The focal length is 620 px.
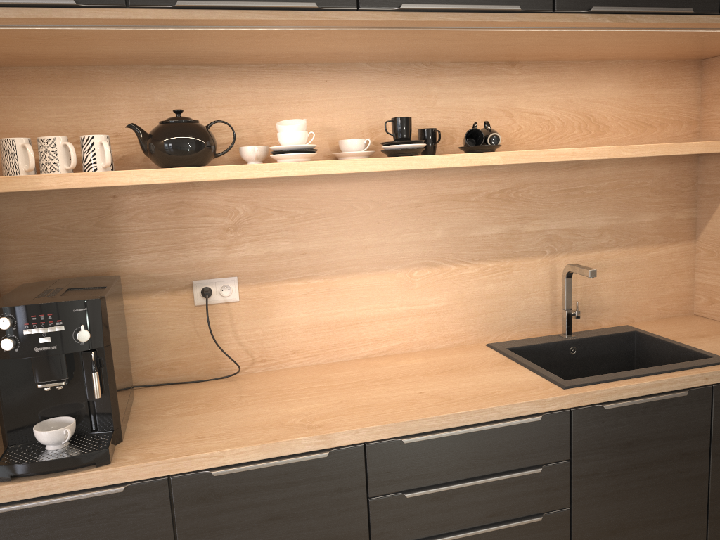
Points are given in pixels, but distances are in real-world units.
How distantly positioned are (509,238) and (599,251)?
1.31ft

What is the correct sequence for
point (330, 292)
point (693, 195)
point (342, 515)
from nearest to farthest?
point (342, 515), point (330, 292), point (693, 195)

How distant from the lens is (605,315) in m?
2.50

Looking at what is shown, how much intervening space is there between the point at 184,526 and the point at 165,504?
0.08 meters

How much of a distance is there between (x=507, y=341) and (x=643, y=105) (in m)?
1.06

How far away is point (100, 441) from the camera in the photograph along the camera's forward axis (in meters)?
1.56

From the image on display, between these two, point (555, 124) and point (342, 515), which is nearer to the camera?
point (342, 515)

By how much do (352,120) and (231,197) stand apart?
1.59 ft

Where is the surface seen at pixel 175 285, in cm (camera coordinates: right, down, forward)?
(-61, 5, 204)

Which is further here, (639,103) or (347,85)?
(639,103)

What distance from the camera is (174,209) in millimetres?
2011

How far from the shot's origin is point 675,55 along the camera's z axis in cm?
230

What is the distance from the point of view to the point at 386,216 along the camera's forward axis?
2.20m

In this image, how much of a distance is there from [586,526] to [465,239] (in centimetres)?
102

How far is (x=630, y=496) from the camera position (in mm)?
1909

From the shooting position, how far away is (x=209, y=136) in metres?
1.82

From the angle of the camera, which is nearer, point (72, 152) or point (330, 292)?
point (72, 152)

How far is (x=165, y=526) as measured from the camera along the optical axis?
1.54 m

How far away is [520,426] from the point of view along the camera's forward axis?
5.81 feet

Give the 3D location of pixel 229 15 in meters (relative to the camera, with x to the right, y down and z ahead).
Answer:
(-0.30, -0.58, 1.42)

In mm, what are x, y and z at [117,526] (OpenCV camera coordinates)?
(-588, 622, 1513)

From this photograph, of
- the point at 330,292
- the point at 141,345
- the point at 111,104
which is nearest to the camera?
the point at 111,104

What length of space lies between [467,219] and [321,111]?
0.66 metres
